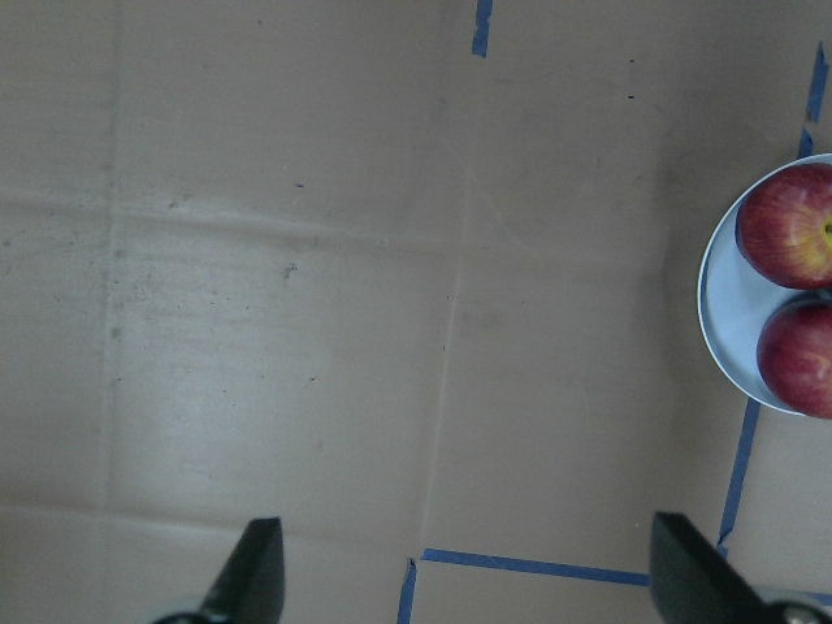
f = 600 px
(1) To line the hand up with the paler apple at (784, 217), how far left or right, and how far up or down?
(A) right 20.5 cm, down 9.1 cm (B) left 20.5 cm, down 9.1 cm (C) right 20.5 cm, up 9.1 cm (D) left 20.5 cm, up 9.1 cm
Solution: C
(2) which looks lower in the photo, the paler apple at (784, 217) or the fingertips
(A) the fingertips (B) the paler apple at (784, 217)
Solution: A
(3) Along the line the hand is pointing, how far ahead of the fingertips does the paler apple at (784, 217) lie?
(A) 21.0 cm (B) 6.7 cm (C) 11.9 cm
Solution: A
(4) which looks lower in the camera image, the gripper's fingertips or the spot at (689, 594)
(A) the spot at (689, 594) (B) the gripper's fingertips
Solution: A
